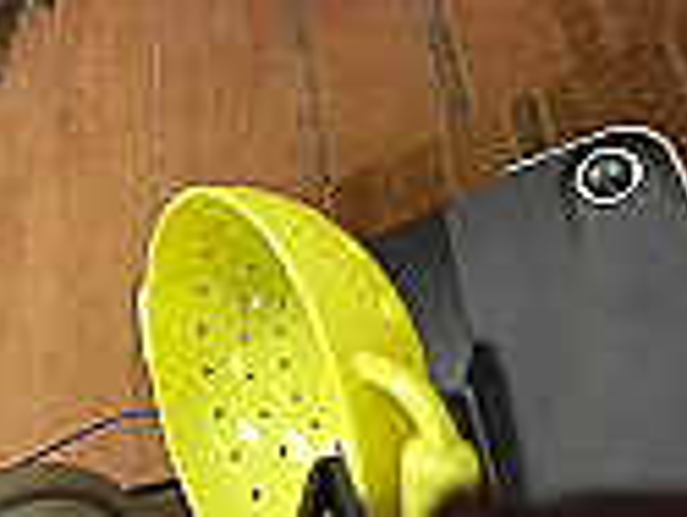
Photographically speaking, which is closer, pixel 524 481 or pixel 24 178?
pixel 524 481

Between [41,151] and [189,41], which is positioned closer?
[189,41]

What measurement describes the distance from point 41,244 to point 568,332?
2034 mm

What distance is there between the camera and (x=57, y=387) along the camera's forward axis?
1.67m

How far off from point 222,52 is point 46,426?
1400mm

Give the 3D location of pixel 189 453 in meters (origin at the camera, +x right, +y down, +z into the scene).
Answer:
(-0.060, 0.076, 0.189)

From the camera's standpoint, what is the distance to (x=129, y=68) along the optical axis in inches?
67.17

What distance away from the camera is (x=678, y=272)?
19.04 inches

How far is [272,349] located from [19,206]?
243.7 centimetres

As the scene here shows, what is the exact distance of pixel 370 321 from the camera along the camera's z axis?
0.560ft

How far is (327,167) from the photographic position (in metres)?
1.07

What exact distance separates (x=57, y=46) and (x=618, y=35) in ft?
7.43

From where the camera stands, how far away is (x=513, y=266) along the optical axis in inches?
22.68

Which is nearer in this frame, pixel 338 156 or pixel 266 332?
pixel 266 332

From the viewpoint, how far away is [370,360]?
0.11m

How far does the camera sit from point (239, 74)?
51.72 inches

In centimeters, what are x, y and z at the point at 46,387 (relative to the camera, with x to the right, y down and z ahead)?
(-106.3, 46.4, 172.6)
